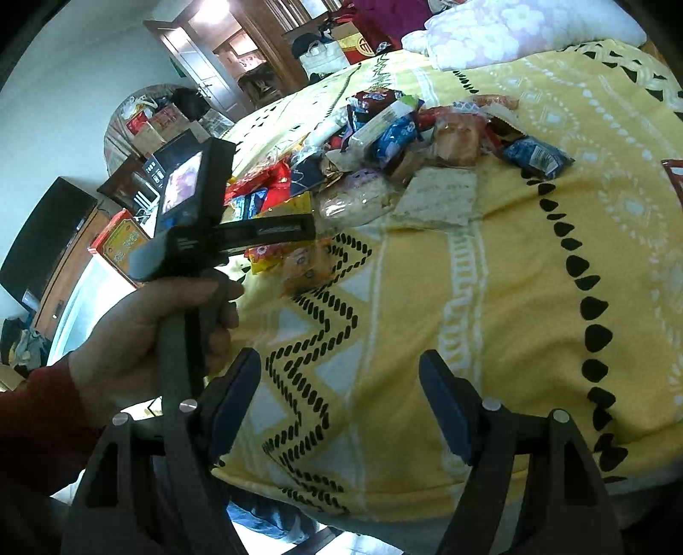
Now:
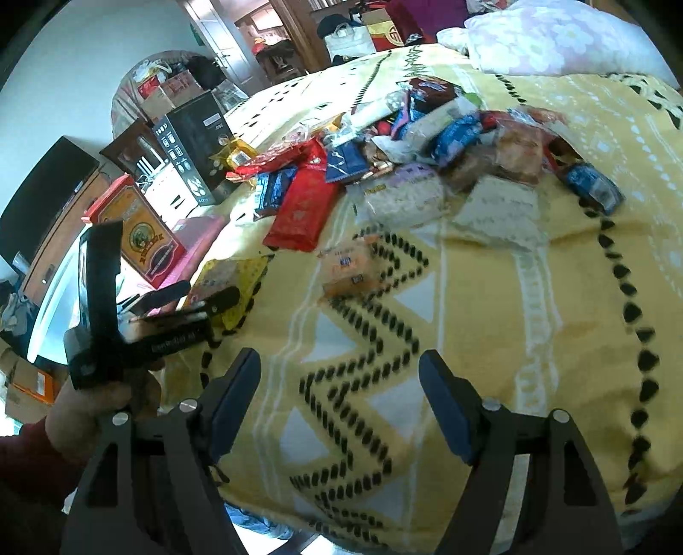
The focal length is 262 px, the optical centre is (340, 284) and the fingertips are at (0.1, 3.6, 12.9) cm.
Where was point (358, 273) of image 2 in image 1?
[309, 269]
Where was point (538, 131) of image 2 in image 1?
[472, 117]
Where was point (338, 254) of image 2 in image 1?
[296, 255]
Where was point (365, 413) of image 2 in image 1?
[313, 380]
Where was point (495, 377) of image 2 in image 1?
[421, 340]
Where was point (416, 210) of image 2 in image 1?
[362, 210]
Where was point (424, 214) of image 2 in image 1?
[370, 212]
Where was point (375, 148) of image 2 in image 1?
[328, 161]
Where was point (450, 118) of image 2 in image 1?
[386, 123]
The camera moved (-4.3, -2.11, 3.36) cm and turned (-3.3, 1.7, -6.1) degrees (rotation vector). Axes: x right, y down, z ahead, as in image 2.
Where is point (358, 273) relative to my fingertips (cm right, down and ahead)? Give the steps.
Match in image 1: (309, 269)
Lens distortion: small
With the camera's turn undone = (309, 269) rotated by (3.3, -1.7, 6.1) degrees = (304, 250)
Shift in x = 304 − 358 = -54 px
Pixels from centre = 304 − 340 = -36 px
Depth = (focal length × move right − pixels from centre × move ahead) ÷ shift = (262 × (-4.3) − (-36) × 3.36) ÷ (-54) = (-1126.6 − (-120.96)) ÷ (-54) = -1005.64 ÷ (-54) = 18.6 cm
Right of the camera = (x − centre x) × depth ÷ focal length = (358 − 340) × 18.6 ÷ 262 = 1.3 cm
Down from the camera = (y − centre y) × depth ÷ focal length = (273 − 284) × 18.6 ÷ 262 = -0.8 cm
From the fingertips = (right, down, depth) − fingertips = (1.3, -0.8, 18.6) − (0.1, 3.6, 12.9) = (1.2, -4.4, 5.7) cm
Between the fingers? no
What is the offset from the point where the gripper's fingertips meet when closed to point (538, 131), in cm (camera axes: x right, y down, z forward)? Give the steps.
Match in image 1: (472, 117)
Lens distortion: too large to triangulate
Depth ≈ 16.6 cm
Right of the camera ≈ 19.3 cm
Down from the camera ≈ -14.9 cm
From the fingertips = (right, down, depth) − fingertips = (19.3, -14.9, 16.6) − (0.1, 3.6, 12.9) = (19.2, -18.5, 3.7) cm
Between the fingers? no
